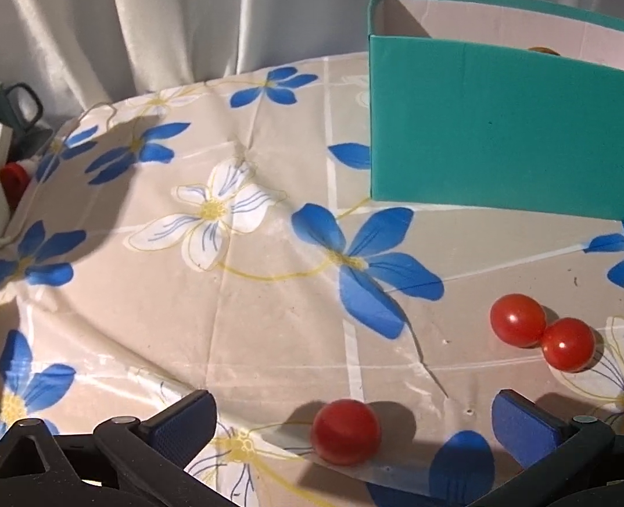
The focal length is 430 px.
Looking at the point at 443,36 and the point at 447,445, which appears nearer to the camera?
the point at 447,445

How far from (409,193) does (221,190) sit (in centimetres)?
13.0

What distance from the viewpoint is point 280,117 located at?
386mm

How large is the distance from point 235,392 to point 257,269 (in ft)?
0.256

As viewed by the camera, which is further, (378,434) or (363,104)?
(363,104)

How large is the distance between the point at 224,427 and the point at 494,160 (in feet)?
0.692

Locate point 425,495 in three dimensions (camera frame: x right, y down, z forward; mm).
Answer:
(43, 95, 147)

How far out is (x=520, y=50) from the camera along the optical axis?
19.3 cm

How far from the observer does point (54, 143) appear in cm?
42.3

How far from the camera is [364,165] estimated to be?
0.315 metres

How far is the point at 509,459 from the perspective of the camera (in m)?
0.153

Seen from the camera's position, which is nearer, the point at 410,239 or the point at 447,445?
the point at 447,445

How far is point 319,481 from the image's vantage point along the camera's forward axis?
0.516ft

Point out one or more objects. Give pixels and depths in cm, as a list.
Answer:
- teal cardboard box (543, 137): 22.5 cm
- small red cherry tomato (345, 431): 15.3 cm

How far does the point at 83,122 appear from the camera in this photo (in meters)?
0.449

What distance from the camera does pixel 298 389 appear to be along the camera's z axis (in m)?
0.190

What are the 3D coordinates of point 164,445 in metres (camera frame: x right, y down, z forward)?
(-0.037, 0.046, 0.094)

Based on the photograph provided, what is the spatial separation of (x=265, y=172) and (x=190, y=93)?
0.701 feet
